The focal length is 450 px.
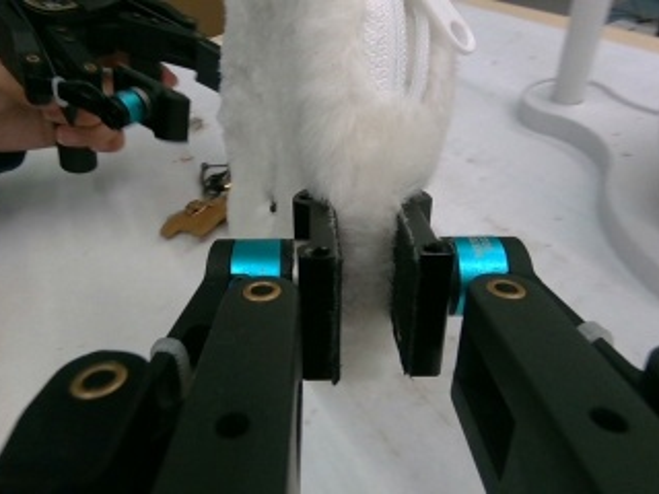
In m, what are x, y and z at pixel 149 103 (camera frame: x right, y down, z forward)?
(-0.083, -0.066, 0.204)

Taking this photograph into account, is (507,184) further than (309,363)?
Yes

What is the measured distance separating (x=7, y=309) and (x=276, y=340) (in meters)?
0.257

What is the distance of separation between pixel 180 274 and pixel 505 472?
0.704ft

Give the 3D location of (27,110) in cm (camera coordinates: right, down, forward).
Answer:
(-18.4, -8.4, 26.9)

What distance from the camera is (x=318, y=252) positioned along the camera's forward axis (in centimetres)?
8.7

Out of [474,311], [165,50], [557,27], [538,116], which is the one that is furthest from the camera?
[557,27]

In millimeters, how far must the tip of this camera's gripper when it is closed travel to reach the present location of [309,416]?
93

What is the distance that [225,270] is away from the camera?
89 millimetres

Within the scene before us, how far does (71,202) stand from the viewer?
1.047 ft

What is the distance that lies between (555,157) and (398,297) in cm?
22.5

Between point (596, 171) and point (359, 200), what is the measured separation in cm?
21.9

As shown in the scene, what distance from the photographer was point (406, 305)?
96mm

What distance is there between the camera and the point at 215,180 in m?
0.301

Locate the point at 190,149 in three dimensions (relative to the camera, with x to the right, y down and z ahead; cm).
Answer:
(-10.9, -7.7, 34.9)

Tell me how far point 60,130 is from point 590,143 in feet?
1.065

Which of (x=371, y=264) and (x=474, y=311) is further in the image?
(x=371, y=264)

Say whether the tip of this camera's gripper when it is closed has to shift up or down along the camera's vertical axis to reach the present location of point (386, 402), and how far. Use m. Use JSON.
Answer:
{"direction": "down", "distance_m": 0.056}

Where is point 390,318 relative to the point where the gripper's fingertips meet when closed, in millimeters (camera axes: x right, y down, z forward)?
(9, 12, 5)

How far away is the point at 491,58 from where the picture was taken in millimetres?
390

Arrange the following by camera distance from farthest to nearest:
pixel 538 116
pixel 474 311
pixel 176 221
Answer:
pixel 538 116, pixel 176 221, pixel 474 311

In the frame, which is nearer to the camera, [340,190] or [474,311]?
[474,311]

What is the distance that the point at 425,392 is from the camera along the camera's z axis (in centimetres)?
18.1

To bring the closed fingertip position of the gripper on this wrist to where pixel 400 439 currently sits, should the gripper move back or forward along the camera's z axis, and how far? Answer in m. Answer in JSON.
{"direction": "forward", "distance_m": 0.057}

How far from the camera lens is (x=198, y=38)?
248 mm

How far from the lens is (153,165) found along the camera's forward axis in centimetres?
33.9

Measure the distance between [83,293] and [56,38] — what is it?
132 millimetres
